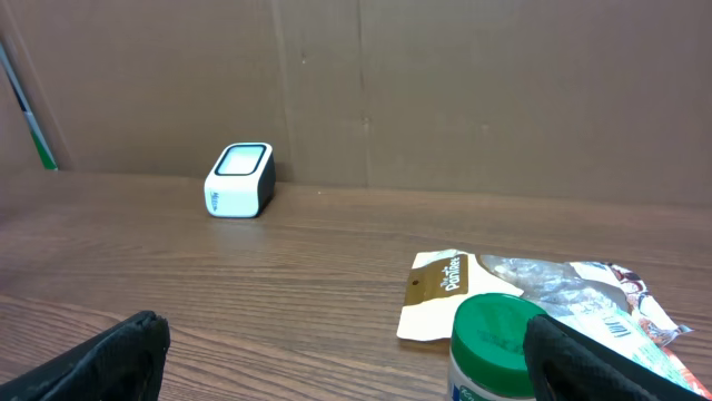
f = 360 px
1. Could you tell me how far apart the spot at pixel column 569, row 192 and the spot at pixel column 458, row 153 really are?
I'd say 179 millimetres.
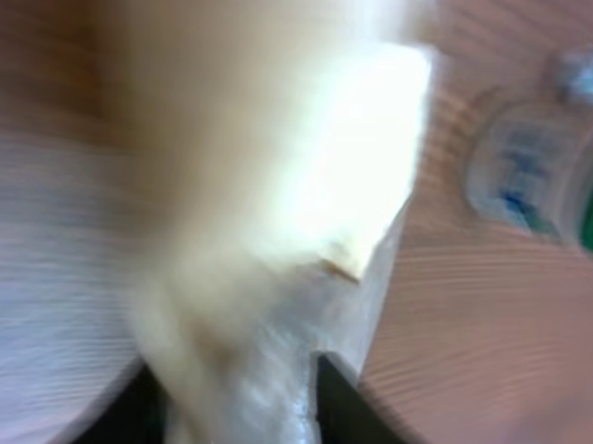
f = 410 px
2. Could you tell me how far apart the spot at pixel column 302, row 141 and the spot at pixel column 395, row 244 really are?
I'd say 91 millimetres.
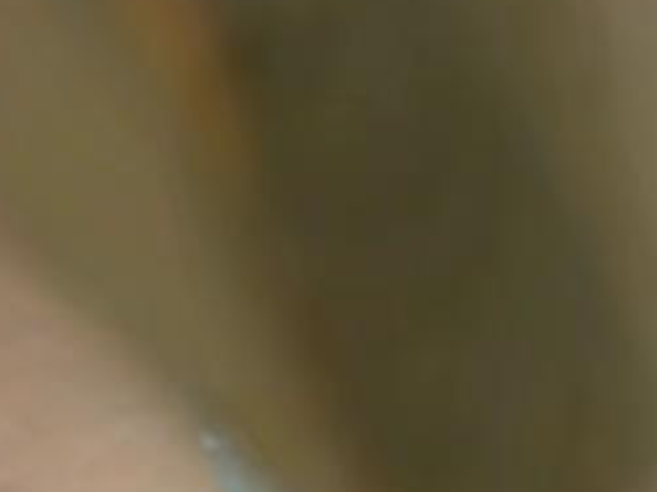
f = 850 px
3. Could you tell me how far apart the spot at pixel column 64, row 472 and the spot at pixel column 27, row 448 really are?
I'd say 27 millimetres.
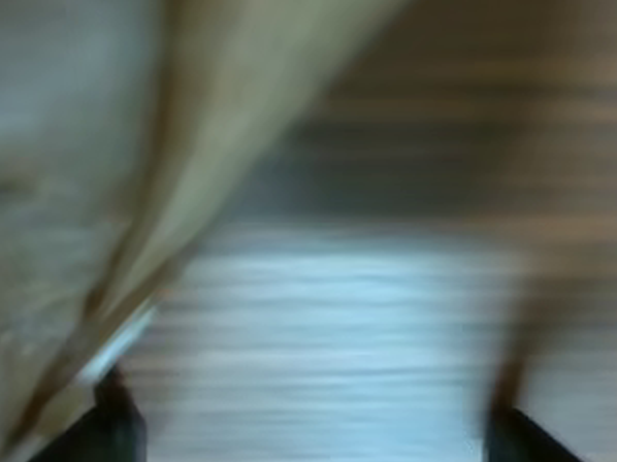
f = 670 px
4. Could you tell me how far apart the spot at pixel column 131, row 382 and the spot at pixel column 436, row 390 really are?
I'd say 42 millimetres.
